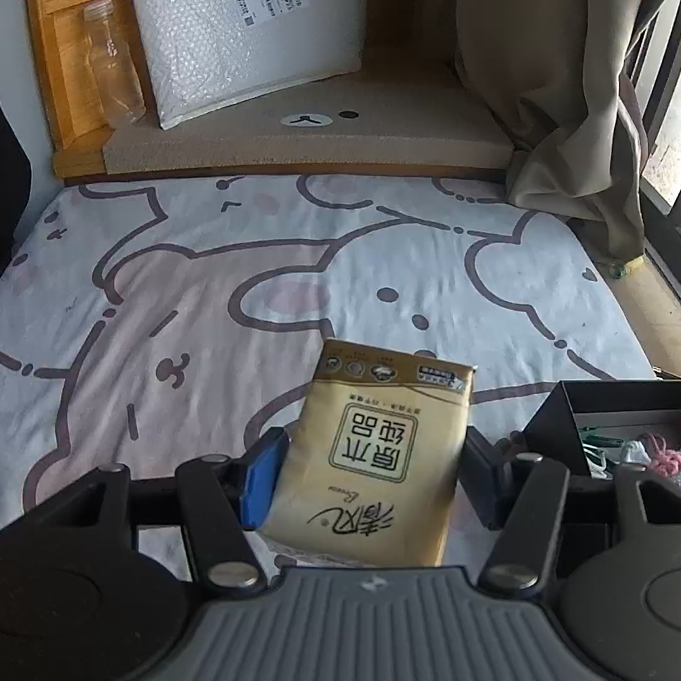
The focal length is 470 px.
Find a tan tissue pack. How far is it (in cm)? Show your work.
Pixel: (364, 490)
Edges: (291, 444), (456, 475)
Apparent span = √((456 - 291)² + (475 - 444)²) = 168 px
Physical span ≈ 4.8 cm
Distance from the camera = focal length · physical span / apparent span = 470 · 4.8 / 168 = 13.4 cm
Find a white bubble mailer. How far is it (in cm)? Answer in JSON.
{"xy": [248, 1], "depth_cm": 53.7}
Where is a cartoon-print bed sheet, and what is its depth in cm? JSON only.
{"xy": [157, 324], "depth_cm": 40.0}
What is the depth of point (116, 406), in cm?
33.9
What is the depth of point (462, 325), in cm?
44.2
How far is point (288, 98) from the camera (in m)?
0.630
